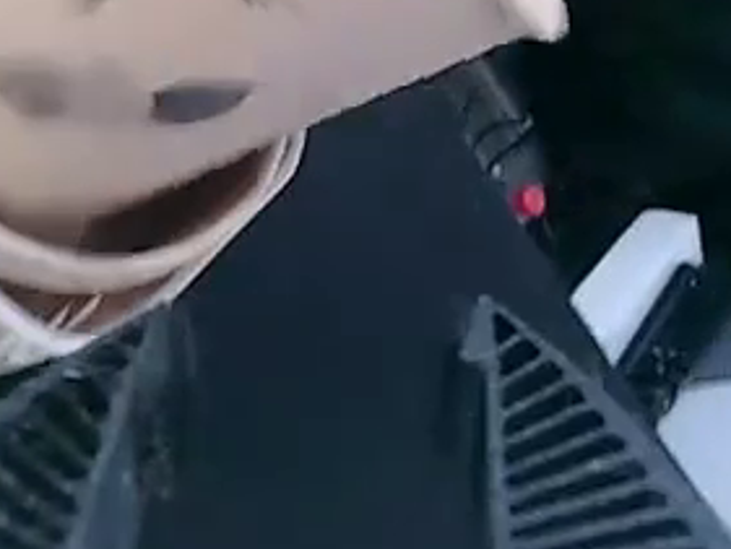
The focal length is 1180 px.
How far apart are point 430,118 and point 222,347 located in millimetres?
130

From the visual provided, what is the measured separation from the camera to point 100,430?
0.109 m

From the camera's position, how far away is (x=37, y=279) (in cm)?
19.7

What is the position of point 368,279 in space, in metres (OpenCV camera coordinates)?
(0.001, 0.002, 0.424)

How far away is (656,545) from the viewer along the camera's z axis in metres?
0.097

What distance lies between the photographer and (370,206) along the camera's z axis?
0.430 metres

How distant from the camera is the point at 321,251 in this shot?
0.415 metres

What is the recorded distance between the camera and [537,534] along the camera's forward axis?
0.097m

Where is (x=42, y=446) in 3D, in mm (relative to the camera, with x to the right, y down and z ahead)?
(-29, 15, 106)

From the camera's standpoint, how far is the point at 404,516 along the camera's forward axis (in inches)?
16.39

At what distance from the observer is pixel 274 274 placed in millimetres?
402

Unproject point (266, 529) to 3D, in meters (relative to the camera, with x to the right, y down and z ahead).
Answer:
(-0.032, 0.081, 0.386)

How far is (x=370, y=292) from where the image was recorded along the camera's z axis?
424mm

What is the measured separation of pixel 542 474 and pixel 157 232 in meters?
0.121
